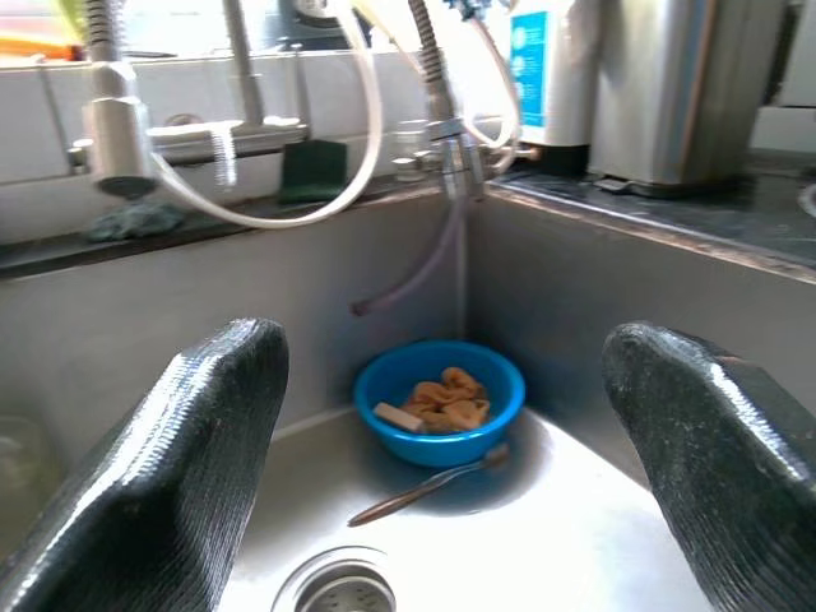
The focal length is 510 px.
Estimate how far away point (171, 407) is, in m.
0.064
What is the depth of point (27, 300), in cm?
36.9
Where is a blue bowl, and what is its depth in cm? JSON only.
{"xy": [389, 379], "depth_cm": 54.8}
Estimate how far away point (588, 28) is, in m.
0.440
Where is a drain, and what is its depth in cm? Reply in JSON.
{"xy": [338, 580], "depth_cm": 39.1}
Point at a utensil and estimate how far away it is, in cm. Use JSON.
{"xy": [497, 455], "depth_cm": 48.1}
